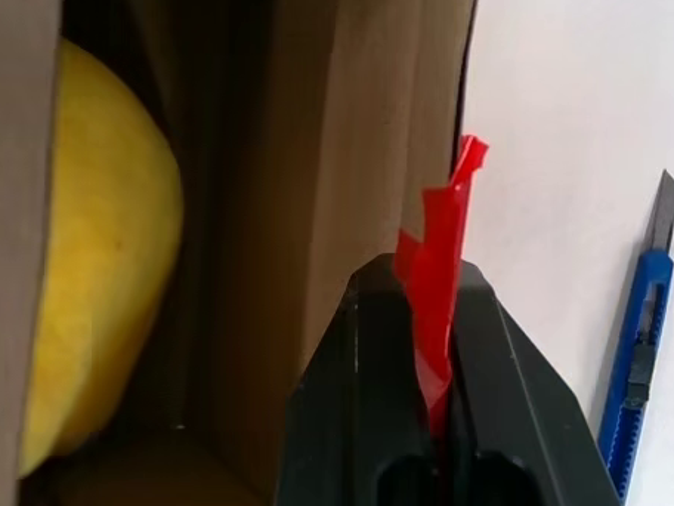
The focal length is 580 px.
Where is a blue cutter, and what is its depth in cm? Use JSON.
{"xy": [621, 426], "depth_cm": 20.6}
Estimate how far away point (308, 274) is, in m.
0.123
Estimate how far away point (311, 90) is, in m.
0.127
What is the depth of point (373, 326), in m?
0.068
